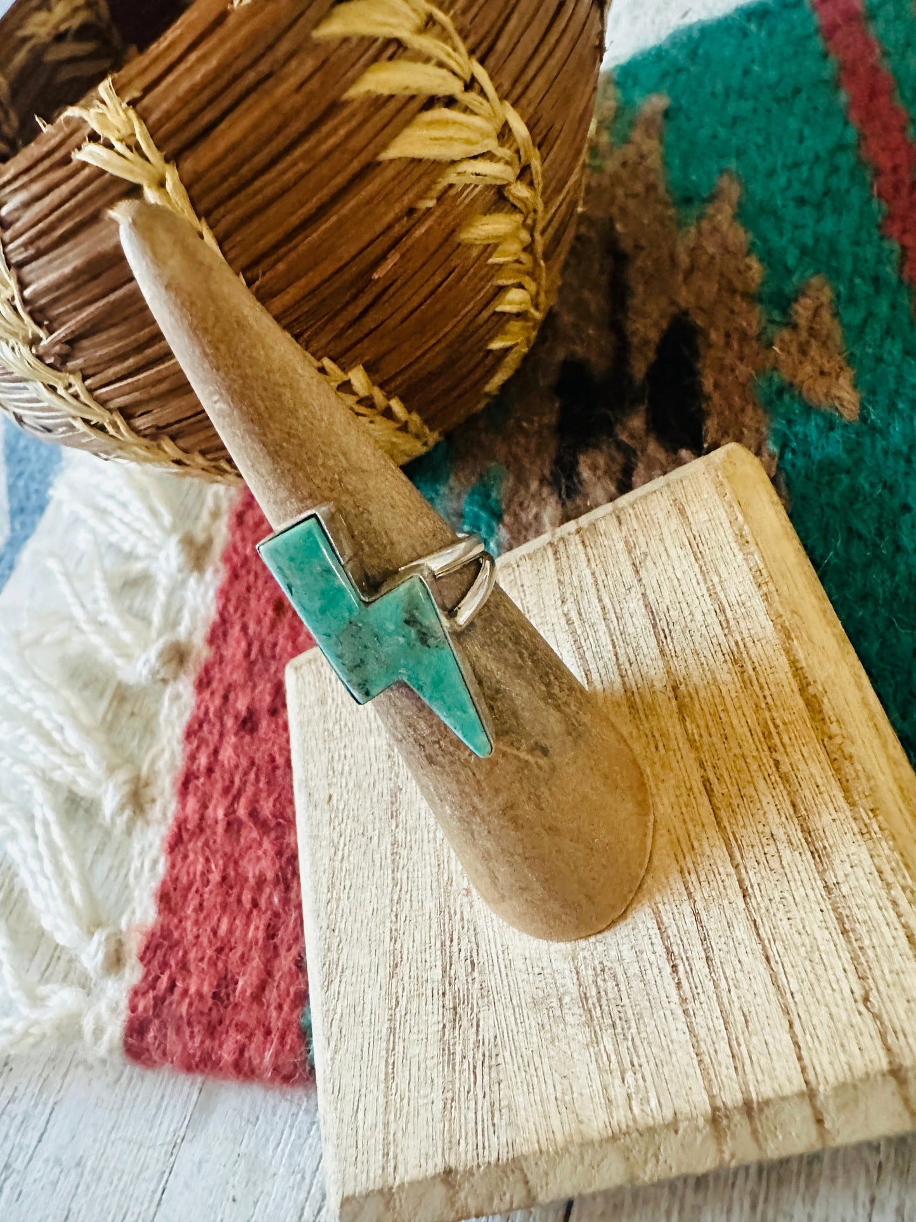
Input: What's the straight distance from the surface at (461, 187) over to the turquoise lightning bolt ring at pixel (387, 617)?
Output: Roughly 59 mm.
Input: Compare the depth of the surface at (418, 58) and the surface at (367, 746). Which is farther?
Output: The surface at (367, 746).
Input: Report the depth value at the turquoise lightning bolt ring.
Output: Roughly 122 mm.
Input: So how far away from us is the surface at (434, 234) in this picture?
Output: Roughly 157 mm.
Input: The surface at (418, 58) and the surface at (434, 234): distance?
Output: Roughly 22 mm.
